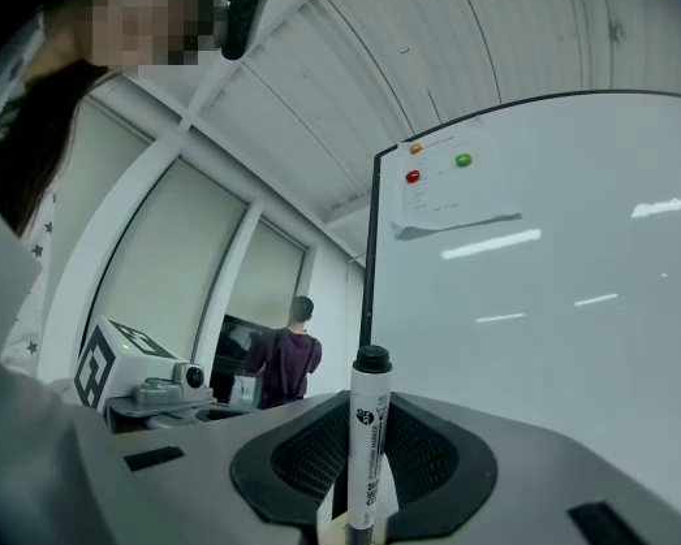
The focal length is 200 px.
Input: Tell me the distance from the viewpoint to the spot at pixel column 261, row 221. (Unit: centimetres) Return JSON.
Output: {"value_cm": 208.1}
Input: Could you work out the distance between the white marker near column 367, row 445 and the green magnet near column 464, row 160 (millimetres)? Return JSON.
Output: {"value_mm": 406}
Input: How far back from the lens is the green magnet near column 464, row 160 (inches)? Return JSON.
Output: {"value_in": 11.2}
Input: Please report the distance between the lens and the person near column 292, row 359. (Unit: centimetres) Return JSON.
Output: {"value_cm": 124.9}
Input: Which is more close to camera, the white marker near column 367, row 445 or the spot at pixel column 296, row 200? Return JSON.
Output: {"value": "white marker near column 367, row 445"}
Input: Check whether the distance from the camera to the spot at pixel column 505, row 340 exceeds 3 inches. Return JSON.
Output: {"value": true}
